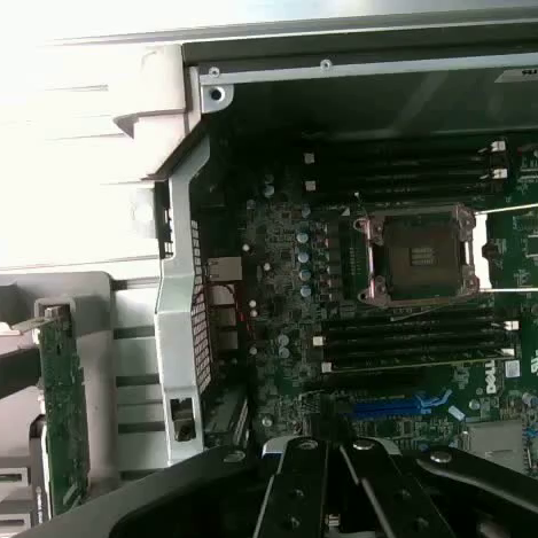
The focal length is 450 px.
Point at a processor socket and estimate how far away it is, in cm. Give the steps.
Position in the image: (418, 249)
Endpoints: (366, 259), (471, 252)
Apparent span = sqrt((471 - 366)**2 + (259 - 252)**2) = 105 px
Actual span ~ 8.2 cm
Distance = focal length * actual span / apparent span = 450 * 8.2 / 105 = 35.1 cm
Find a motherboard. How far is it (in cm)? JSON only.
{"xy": [405, 287], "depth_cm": 35.1}
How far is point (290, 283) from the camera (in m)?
0.351
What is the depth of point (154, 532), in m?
0.087
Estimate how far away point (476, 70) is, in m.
0.230
